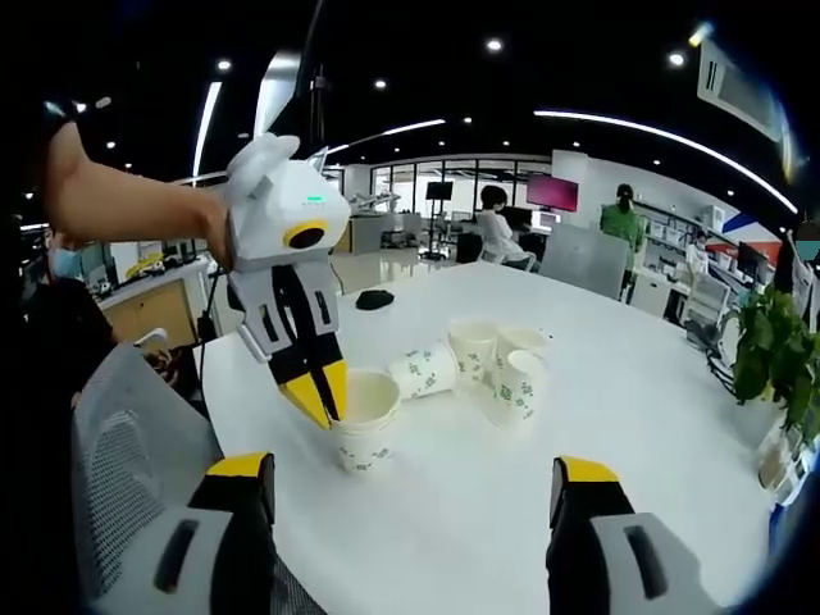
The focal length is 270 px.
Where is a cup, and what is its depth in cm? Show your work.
Pixel: (423, 372)
Edge pixels: (417, 351), (432, 393)
Apparent size = sqrt((432 - 417)**2 + (393 - 351)**2) = 45 px
Actual size ~ 5.9 cm
Distance = focal length * actual size / apparent size = 270 * 5.9 / 45 = 35.4 cm
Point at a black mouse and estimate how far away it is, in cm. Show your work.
Pixel: (372, 300)
Edge pixels: (356, 300), (392, 300)
Apparent size = 392 - 356 = 36 px
Actual size ~ 8.8 cm
Distance = focal length * actual size / apparent size = 270 * 8.8 / 36 = 66.0 cm
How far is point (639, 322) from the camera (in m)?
0.67
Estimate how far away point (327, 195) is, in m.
0.14
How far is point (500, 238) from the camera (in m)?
2.19
